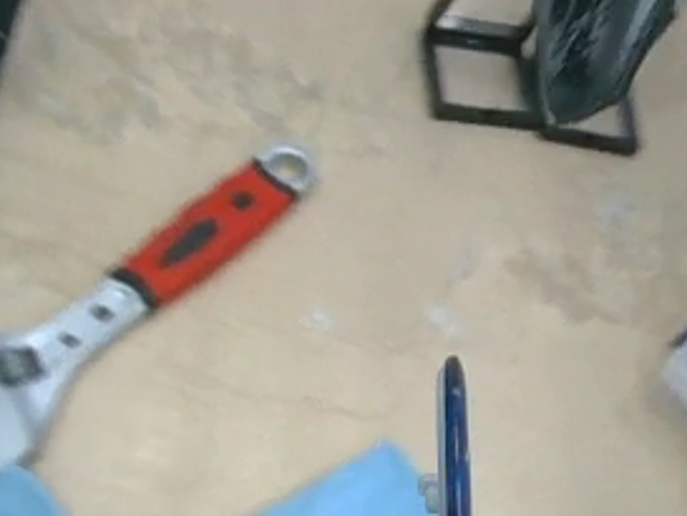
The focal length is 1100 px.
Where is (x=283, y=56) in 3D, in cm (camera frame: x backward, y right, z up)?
(-67.3, -3.4, 12.0)

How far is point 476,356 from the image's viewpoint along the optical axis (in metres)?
0.58

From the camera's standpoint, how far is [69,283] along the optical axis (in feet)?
1.82

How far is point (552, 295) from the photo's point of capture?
619mm

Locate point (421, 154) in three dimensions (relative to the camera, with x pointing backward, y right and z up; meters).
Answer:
(-0.653, 0.048, 0.061)

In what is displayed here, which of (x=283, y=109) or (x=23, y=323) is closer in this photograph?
(x=23, y=323)

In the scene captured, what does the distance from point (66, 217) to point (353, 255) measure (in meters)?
0.15

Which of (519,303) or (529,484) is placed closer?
(529,484)

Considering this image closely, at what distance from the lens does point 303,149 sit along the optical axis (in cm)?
63.5

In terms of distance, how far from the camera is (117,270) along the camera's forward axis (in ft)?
1.80

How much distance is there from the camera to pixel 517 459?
553 millimetres

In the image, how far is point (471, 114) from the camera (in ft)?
2.21

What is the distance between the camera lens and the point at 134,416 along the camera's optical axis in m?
0.52

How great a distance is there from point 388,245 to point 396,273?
0.02 meters

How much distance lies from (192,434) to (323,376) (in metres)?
0.07

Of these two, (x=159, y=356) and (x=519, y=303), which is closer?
(x=159, y=356)

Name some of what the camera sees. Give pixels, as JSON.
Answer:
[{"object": "brooch", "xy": [454, 479]}]

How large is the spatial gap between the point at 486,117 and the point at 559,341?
15.6cm
